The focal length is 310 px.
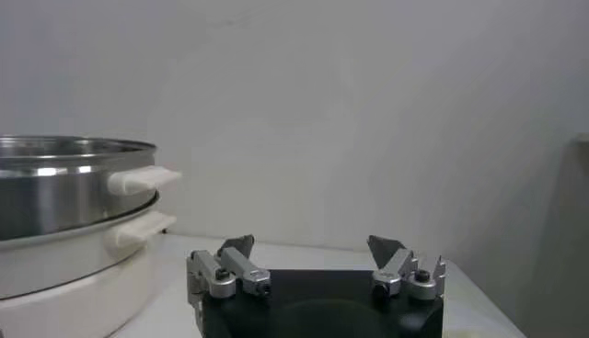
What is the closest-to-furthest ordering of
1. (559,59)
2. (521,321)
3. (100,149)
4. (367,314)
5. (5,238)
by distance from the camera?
(367,314), (5,238), (100,149), (559,59), (521,321)

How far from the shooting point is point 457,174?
0.60 metres

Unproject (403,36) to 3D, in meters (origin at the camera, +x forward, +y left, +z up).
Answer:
(0.573, -0.200, 0.258)

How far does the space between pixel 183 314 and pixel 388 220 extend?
16.43 inches

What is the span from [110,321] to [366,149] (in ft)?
1.62

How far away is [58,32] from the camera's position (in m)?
0.65

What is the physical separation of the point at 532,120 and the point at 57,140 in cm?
83.6

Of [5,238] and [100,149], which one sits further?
[100,149]

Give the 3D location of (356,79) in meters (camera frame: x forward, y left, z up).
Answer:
(0.595, -0.115, 0.182)

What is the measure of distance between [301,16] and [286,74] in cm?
11.4

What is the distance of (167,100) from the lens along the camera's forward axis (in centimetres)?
64.9

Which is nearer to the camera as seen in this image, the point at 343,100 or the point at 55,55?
the point at 343,100

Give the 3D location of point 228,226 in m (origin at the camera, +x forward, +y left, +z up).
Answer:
(0.673, 0.153, -0.119)

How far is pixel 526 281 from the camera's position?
620 millimetres

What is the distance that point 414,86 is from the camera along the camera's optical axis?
58.4 centimetres

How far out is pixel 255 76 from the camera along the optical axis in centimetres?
62.0

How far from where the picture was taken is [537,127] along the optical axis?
0.57 meters

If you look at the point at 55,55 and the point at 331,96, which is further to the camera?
the point at 55,55

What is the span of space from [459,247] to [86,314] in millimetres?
633

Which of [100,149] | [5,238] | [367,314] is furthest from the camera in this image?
[100,149]

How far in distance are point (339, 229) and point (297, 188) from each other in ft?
0.40

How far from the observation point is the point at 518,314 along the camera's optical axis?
2.077ft

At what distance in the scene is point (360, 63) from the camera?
590 millimetres
